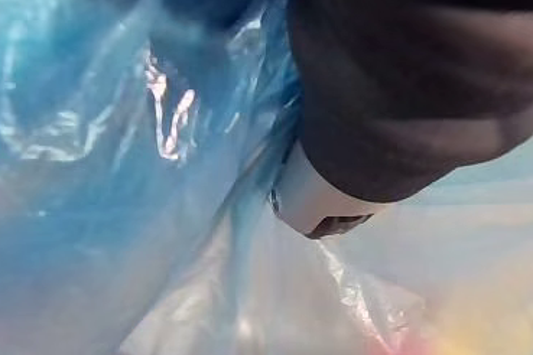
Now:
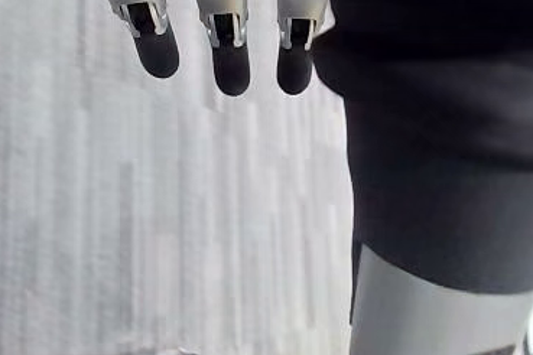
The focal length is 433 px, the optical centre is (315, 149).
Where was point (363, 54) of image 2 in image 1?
on the gripper
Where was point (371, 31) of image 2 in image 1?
on the gripper
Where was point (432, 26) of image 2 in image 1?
on the gripper
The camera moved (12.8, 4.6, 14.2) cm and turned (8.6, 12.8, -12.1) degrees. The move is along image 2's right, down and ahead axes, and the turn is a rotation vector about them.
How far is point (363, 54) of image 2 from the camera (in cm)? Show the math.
Same point in image 1: it moves with the camera, so can't triangulate
Estimated depth: about 5.8 cm
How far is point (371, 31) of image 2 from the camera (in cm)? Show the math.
Same point in image 1: it moves with the camera, so can't triangulate
Estimated depth: about 5.7 cm
